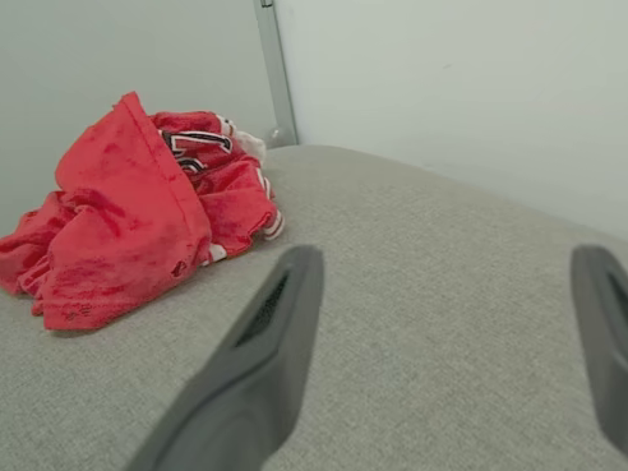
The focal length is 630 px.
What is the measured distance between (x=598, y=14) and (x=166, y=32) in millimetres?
572

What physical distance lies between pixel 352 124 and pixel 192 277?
51.9 cm

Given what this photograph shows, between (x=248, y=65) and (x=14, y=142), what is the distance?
327 millimetres

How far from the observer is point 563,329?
33.3 centimetres

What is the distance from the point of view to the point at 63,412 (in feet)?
1.14

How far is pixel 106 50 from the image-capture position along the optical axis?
84.3cm

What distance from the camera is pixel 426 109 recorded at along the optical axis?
764mm

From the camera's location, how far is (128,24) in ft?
2.78

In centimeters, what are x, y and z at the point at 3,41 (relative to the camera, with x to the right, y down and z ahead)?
(-34.9, -22.2, 77.7)

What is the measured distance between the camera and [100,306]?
0.40m

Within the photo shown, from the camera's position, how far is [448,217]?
0.48 meters

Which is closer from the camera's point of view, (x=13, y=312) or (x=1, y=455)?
(x=1, y=455)

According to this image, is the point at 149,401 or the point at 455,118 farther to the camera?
the point at 455,118

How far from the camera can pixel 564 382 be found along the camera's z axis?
296mm

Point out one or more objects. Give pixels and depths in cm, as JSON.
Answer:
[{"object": "garment", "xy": [130, 216], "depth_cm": 42.9}]

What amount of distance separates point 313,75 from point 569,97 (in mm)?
446

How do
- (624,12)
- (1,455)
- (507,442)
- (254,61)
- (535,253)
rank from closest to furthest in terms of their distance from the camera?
(507,442) < (1,455) < (535,253) < (624,12) < (254,61)

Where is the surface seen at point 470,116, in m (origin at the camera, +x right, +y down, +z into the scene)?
(0.181, -0.140, 0.707)
